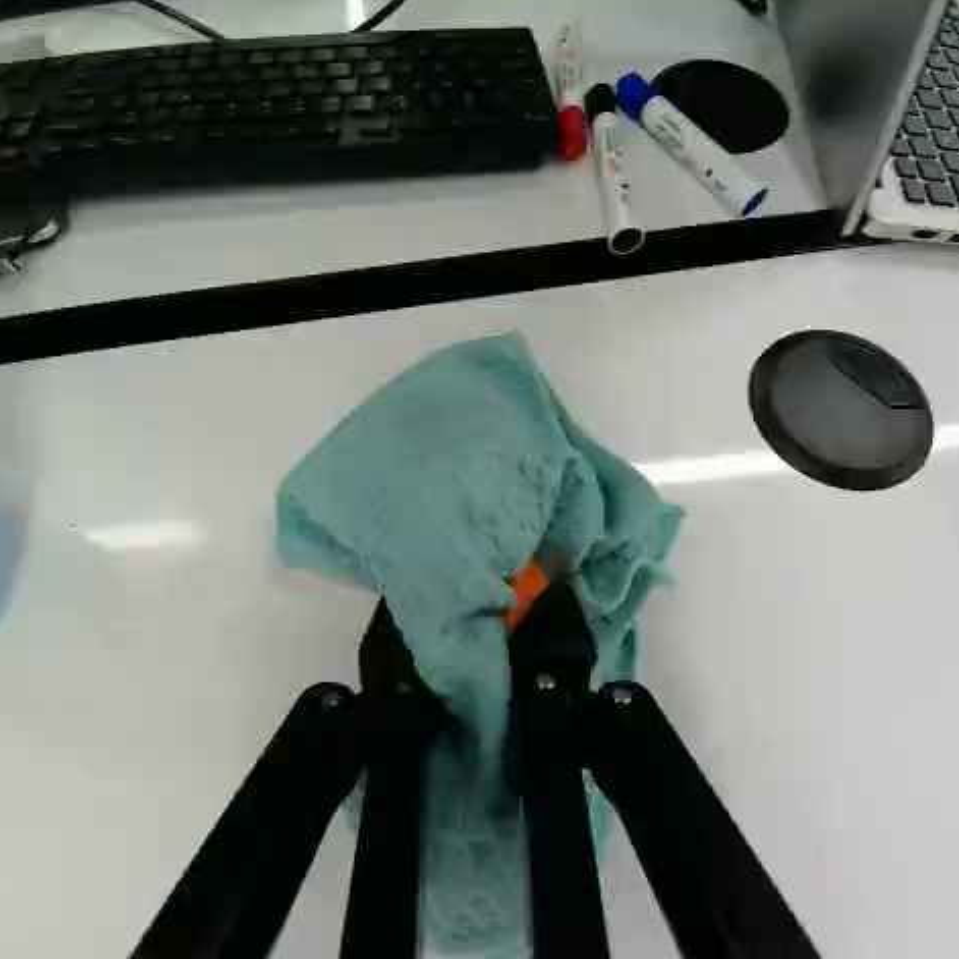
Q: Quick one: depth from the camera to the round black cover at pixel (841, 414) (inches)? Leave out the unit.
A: 9.4
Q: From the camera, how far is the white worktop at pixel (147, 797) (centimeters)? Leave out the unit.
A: 18.5
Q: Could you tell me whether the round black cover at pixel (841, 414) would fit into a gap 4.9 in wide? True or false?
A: true
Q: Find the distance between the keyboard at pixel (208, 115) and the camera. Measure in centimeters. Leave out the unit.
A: 26.8
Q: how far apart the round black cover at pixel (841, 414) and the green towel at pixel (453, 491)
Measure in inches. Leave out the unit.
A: 8.8
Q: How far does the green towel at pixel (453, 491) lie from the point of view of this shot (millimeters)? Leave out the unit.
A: 121
